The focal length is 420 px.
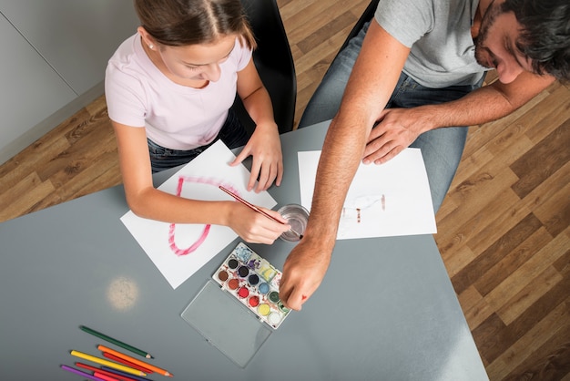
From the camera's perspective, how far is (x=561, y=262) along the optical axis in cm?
172

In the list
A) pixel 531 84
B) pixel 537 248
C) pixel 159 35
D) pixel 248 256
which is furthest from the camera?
pixel 537 248

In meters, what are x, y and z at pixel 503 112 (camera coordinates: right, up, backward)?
(0.63, 0.22, -1.20)

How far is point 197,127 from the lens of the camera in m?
1.12

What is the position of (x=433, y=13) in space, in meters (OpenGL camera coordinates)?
(0.37, 0.44, -1.04)

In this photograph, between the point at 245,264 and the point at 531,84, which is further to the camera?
the point at 531,84

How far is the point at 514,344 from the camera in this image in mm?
1633

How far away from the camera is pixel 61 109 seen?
6.02 ft

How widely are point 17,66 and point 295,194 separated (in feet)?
4.06

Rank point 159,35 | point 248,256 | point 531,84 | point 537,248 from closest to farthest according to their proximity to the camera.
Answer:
point 159,35 → point 248,256 → point 531,84 → point 537,248

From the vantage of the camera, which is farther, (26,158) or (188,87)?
(26,158)

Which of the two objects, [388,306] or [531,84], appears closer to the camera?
[388,306]

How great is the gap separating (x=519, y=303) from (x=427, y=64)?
3.53 ft

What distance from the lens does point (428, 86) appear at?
1314 millimetres

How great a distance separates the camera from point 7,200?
180 centimetres

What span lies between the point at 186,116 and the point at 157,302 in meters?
0.46

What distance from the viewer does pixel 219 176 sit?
3.10ft

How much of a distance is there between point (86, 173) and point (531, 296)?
6.35 ft

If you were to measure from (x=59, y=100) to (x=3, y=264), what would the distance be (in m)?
1.10

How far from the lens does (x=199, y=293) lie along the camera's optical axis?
866 mm

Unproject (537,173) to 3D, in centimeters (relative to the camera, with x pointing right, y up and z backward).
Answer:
(110, 7, -181)

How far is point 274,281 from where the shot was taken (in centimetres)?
87

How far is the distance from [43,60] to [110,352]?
1.23 meters
